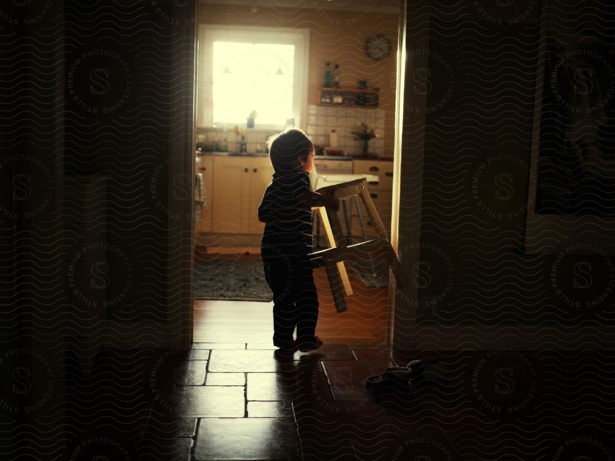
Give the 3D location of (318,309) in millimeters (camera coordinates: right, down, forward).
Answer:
(47, 345, 2657)

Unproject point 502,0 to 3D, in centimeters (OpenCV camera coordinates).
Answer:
(76, -90, 238)

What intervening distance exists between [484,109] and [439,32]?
0.35 metres

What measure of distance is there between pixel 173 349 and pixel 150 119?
899mm

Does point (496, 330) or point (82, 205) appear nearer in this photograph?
point (82, 205)

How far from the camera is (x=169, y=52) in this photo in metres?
2.29

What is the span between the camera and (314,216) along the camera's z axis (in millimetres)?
4067

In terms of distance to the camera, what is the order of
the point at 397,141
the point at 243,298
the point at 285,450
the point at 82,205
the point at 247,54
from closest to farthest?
the point at 285,450 < the point at 82,205 < the point at 397,141 < the point at 243,298 < the point at 247,54

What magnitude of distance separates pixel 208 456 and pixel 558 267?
1.68 m

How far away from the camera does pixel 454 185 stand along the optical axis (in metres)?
2.45

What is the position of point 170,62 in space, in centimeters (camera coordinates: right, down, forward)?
(-52, -64, 229)

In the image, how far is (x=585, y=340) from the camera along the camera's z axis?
8.46 ft

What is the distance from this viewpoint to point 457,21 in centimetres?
236

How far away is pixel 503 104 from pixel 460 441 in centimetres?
137

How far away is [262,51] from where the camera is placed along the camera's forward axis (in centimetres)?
494

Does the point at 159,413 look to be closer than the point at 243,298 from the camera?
Yes

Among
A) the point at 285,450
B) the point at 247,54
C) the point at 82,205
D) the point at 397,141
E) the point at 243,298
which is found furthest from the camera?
the point at 247,54

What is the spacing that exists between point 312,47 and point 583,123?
3025 millimetres

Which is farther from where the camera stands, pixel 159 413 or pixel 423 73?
pixel 423 73

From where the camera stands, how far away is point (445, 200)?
2.44 meters

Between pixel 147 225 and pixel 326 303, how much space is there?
1.15 metres

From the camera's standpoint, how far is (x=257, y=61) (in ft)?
15.8

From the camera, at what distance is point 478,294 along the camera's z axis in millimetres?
2509
